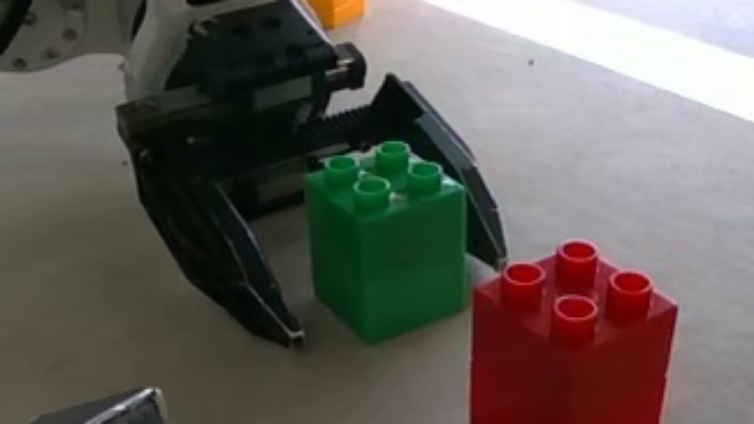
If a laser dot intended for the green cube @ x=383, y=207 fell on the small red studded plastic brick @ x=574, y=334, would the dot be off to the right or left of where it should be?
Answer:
right
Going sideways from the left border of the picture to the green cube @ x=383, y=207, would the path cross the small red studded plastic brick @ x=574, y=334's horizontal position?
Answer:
no
